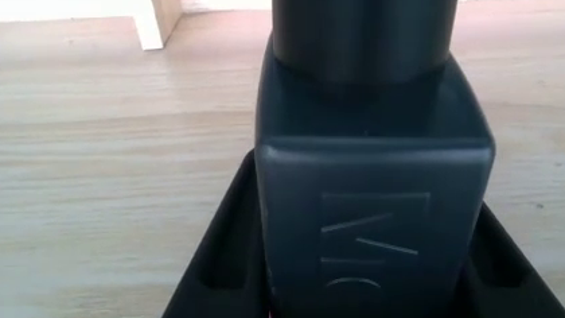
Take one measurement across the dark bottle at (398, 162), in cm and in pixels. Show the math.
Actual span ≈ 3.4 cm
Endpoints: (256, 162), (491, 162)
Span in the image = 491 − 256 = 235 px
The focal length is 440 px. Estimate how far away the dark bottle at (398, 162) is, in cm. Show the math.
Depth = focal length × actual span / span in the image = 440 × 3.4 / 235 = 6.4 cm
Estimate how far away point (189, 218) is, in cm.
20.3
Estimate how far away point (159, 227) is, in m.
0.200
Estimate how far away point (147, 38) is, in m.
0.380
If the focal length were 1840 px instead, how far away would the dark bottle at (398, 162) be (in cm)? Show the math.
Depth = focal length × actual span / span in the image = 1840 × 3.4 / 235 = 26.6 cm
